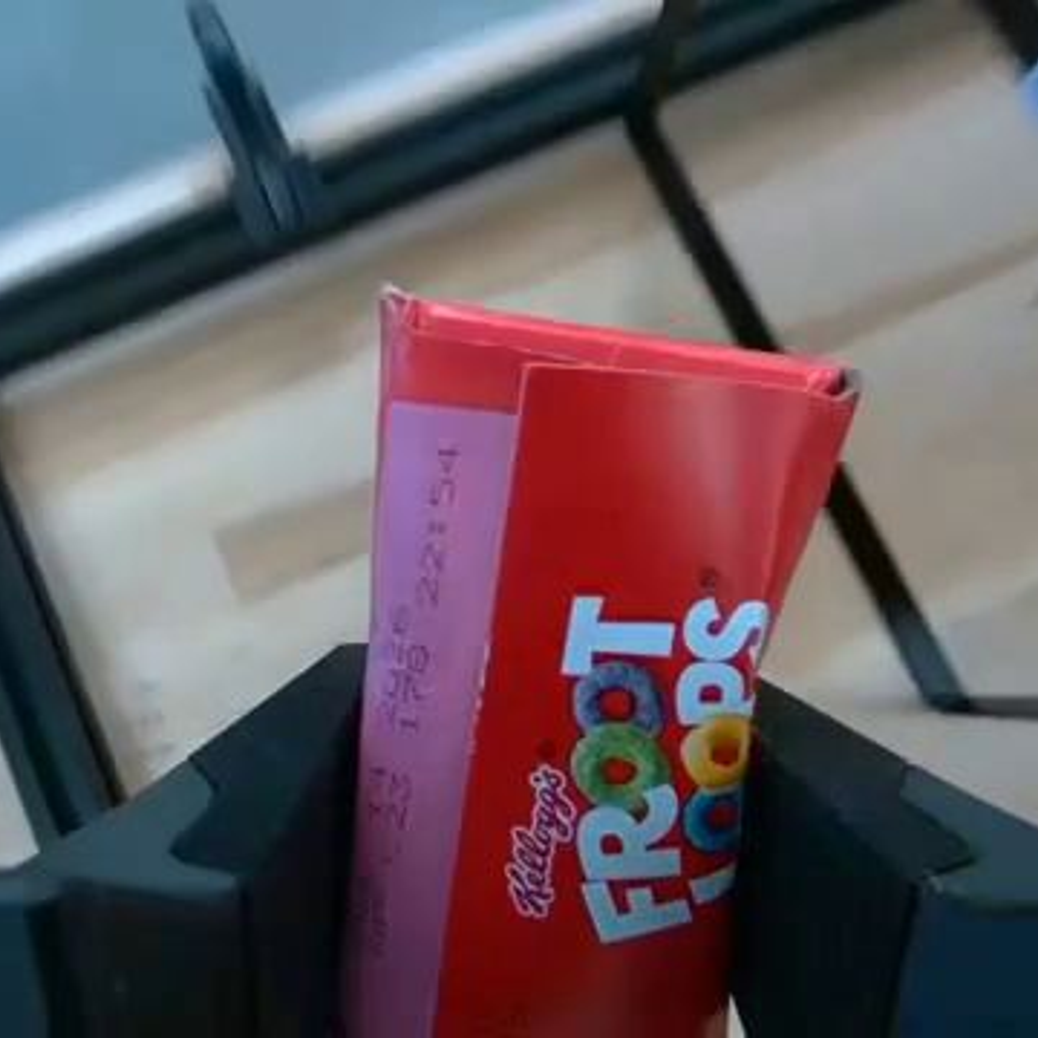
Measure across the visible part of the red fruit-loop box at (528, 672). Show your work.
Physical size ≈ 3.1 cm
Opposite edges: (368, 664), (750, 685)
Apparent size = √((750 − 368)² + (685 − 664)²) = 383 px
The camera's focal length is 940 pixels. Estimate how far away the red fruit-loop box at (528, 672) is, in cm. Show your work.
Distance = focal length × physical size / apparent size = 940 × 3.1 / 383 = 7.6 cm
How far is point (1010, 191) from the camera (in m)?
0.293
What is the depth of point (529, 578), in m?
0.072
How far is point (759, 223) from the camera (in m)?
0.293
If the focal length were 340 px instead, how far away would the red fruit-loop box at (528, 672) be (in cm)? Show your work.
Distance = focal length × physical size / apparent size = 340 × 3.1 / 383 = 2.8 cm
